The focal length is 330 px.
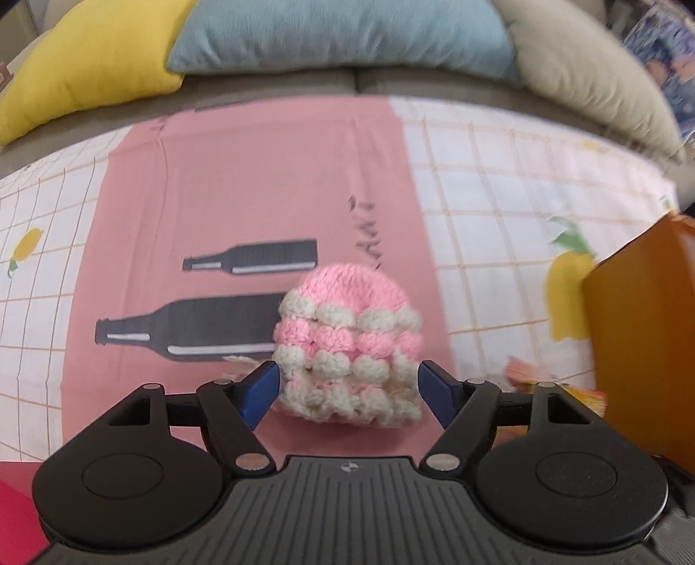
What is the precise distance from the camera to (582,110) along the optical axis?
0.317m

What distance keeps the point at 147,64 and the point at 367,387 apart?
1.288ft

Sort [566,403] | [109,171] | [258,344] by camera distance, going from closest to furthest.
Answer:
[566,403]
[258,344]
[109,171]

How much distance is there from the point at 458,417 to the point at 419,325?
4.34 inches

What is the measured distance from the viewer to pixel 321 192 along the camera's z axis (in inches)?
9.65

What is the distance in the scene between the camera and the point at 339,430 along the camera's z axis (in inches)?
7.18

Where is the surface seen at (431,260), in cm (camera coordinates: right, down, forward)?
(5.9, -2.2, 23.0)

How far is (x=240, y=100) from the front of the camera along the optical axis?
30.8 centimetres

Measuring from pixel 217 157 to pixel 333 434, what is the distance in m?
0.240

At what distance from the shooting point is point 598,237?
0.258 m

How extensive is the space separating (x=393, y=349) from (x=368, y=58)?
32.3cm

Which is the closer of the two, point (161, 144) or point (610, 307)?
point (610, 307)

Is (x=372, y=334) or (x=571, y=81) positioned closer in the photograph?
(x=372, y=334)

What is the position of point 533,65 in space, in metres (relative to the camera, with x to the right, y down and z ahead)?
(0.226, -0.274, 0.277)

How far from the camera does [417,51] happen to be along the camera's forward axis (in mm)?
291

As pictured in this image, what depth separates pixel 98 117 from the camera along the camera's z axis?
282 mm

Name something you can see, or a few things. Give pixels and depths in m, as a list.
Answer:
- cushions (339,38): 0.269 m
- pink-and-cream crocheted hat (348,343): 0.168 m

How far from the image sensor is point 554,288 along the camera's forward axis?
0.231 m
